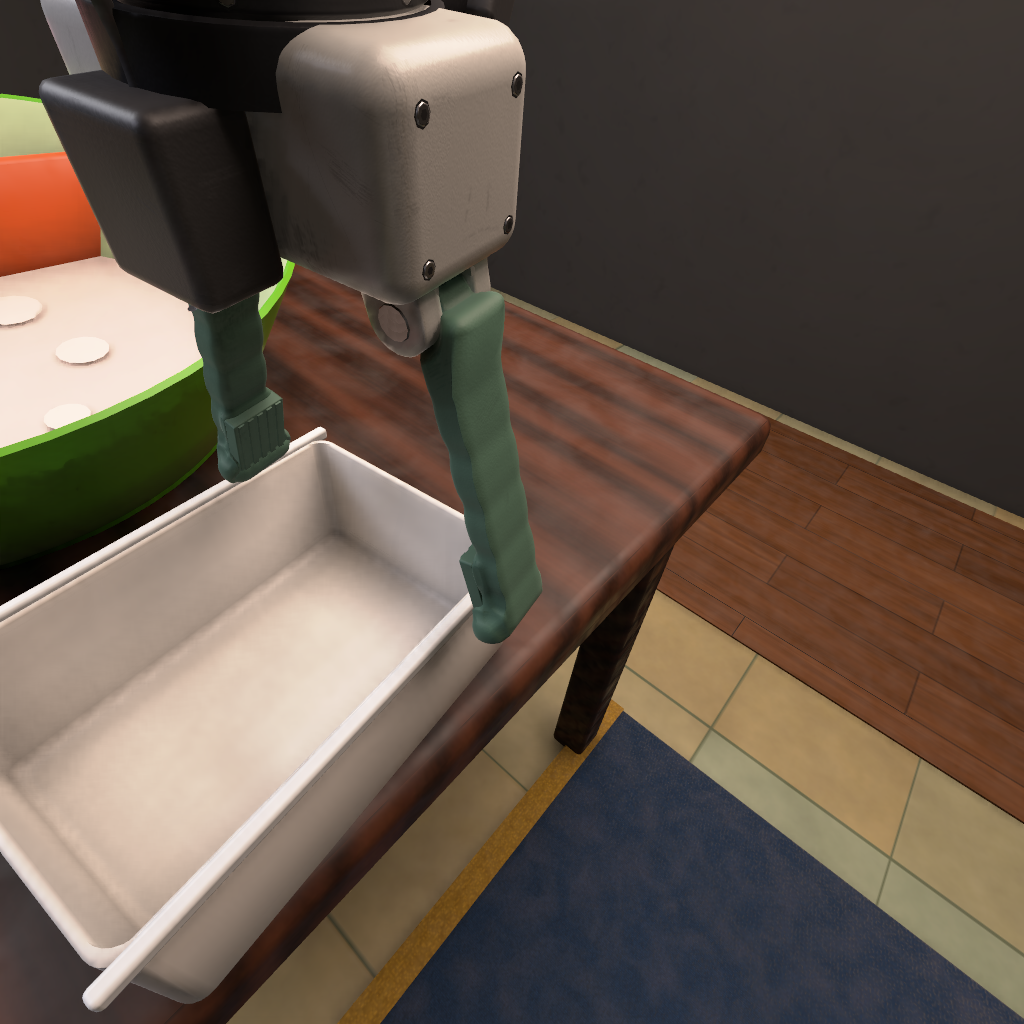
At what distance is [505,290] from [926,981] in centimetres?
238.7

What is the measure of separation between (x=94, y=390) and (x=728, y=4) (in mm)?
1852

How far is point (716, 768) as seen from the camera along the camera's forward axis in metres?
0.994

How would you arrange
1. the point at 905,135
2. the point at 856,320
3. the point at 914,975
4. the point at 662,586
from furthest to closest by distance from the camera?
the point at 856,320, the point at 905,135, the point at 662,586, the point at 914,975

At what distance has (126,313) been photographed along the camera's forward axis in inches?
19.10

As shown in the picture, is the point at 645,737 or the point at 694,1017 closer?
the point at 694,1017

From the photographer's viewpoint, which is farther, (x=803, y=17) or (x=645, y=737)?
(x=803, y=17)

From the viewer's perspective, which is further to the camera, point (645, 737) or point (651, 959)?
point (645, 737)

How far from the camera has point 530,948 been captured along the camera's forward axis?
77.6 cm

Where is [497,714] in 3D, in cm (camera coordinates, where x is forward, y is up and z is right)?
(30.5, -11.0, -0.8)

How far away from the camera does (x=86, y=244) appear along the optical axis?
20.58 inches

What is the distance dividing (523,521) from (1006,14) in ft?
5.842

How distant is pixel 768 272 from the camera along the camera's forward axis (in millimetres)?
1720

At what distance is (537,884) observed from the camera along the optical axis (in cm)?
83.2

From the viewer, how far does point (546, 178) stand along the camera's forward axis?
6.736ft

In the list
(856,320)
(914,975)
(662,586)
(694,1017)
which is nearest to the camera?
(694,1017)

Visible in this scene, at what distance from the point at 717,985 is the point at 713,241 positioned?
1.849m

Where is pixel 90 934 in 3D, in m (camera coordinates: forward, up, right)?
(0.154, -0.116, -0.115)

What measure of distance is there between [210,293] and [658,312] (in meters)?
2.104

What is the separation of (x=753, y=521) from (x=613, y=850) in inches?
36.14

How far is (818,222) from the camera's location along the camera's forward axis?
1575mm

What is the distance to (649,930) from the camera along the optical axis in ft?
2.633

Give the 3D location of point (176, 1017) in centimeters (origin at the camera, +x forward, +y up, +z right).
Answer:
(20.2, -18.2, -12.1)
